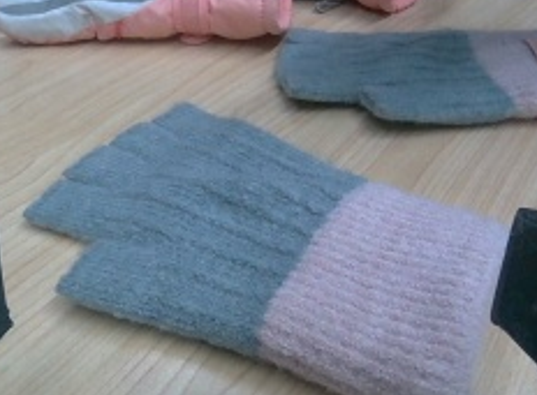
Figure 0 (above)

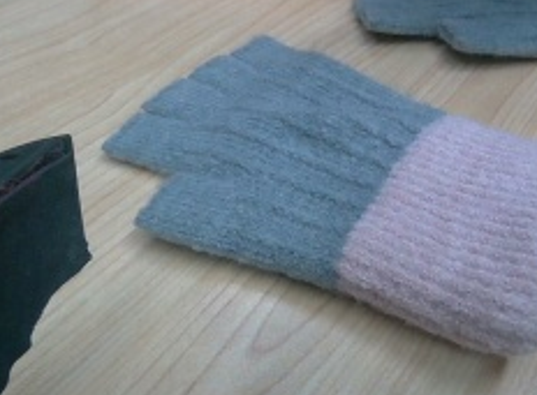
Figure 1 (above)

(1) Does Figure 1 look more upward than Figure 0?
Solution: No
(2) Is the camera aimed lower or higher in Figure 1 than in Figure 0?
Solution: Lower
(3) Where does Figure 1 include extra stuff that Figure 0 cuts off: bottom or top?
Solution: Bottom
